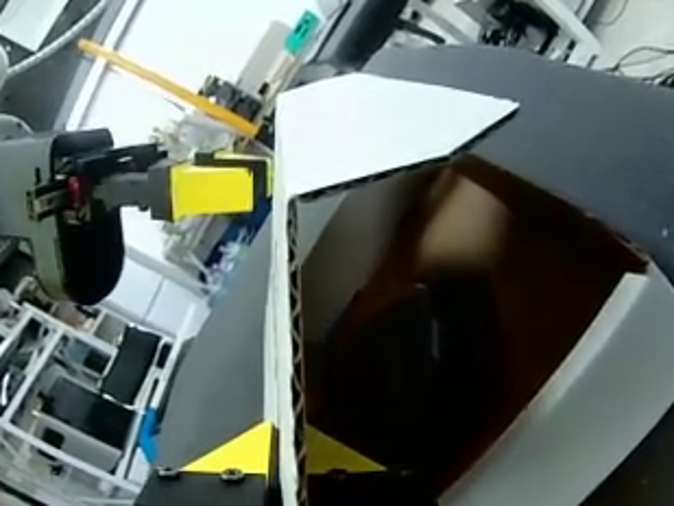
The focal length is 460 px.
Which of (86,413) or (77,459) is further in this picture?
(86,413)

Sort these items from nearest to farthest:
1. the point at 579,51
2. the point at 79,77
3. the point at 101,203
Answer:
the point at 101,203, the point at 579,51, the point at 79,77

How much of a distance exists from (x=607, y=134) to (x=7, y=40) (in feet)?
4.661

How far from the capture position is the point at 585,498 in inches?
3.48

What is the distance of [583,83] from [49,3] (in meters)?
1.395

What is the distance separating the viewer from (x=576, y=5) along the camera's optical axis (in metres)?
1.318

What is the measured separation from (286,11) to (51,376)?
404.2cm

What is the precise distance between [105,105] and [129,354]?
3749mm

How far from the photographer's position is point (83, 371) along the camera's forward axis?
3339 millimetres

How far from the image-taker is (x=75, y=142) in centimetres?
23.3

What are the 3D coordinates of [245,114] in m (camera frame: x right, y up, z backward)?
(-0.882, 1.370, -4.334)

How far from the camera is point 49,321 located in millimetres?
3229

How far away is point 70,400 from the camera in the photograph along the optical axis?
2.798 m

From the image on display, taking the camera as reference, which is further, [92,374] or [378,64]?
[92,374]

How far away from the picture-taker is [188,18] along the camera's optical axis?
4143mm

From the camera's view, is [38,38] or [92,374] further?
[92,374]

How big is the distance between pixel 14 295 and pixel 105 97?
237.1cm

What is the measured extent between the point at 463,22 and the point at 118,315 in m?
3.540

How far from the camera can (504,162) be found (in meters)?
0.198

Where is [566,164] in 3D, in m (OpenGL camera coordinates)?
(0.088, 0.033, -0.159)

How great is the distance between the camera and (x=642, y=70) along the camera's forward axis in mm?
1089

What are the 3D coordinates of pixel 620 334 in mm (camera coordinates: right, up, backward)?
(73, -20, -101)

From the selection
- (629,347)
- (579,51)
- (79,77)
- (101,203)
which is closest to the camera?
(629,347)
